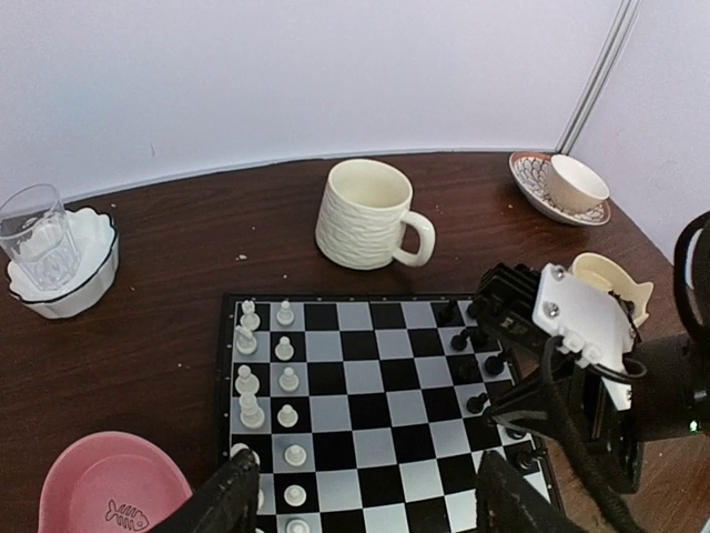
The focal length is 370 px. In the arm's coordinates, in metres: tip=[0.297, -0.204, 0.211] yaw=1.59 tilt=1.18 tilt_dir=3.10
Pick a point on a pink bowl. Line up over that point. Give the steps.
Pink bowl: pixel (112, 483)
Spot straight below the gripper: (325, 525)
Offset right in the picture ~ -0.167 m
Offset up in the picture ~ 0.001 m
Picture right, in the arm's axes = (cos(yaw), sin(yaw)) = (cos(1.59), sin(1.59)) = (-0.019, 1.000)
Picture up, in the arm's axes = (-sin(yaw), cos(yaw)) = (-1.000, -0.019)
Move = offset right * picture right + offset up * picture up = -0.167 * (-0.019, 1.000) + 0.001 * (-1.000, -0.019) = (0.002, -0.167) m
Goal = tip + move = (0.297, -0.204) + (0.002, -0.167) = (0.299, -0.371) m
Length of the move = sqrt(0.002**2 + (-0.167)**2) = 0.167 m
Lined up before moving (within 0.02 m)? 0.167 >= 0.02, so no
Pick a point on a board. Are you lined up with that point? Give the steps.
Board: pixel (391, 438)
Spot straight below the gripper: (325, 525)
Offset right in the picture ~ 0.048 m
Offset up in the picture ~ 0.072 m
Picture right, in the arm's axes = (cos(yaw), sin(yaw)) = (cos(1.59), sin(1.59)) = (-0.019, 1.000)
Picture up, in the arm's axes = (-sin(yaw), cos(yaw)) = (-1.000, -0.019)
Move = offset right * picture right + offset up * picture up = 0.048 * (-0.019, 1.000) + 0.072 * (-1.000, -0.019) = (-0.073, 0.047) m
Goal = tip + move = (0.297, -0.204) + (-0.073, 0.047) = (0.224, -0.157) m
Length of the move = sqrt((-0.073)**2 + 0.047**2) = 0.087 m
Lined up (within 0.02 m)? 0.087 >= 0.02, so no
